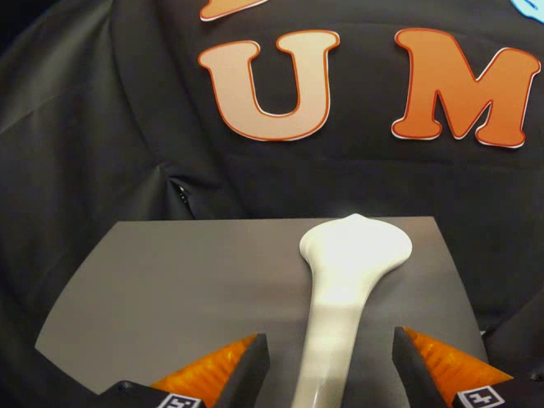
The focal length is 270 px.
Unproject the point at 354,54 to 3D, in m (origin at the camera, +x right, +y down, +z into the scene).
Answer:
(0.163, -0.404, 0.512)

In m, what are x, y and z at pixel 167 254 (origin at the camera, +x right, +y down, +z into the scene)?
(-0.143, 0.073, 0.339)

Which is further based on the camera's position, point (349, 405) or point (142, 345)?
point (142, 345)

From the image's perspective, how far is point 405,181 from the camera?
65.3cm

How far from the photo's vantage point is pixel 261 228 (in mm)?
352

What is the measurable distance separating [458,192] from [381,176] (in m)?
0.223

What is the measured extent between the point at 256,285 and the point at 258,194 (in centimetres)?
62.9

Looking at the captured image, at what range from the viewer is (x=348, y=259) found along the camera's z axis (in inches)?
9.61

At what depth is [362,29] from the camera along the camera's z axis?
466mm

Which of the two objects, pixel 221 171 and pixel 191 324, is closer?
pixel 191 324

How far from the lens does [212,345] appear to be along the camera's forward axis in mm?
211

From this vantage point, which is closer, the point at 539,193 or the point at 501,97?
the point at 501,97

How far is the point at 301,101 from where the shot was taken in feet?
2.072

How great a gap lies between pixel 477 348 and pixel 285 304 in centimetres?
18.5

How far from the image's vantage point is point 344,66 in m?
0.538

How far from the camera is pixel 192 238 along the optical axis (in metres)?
0.360
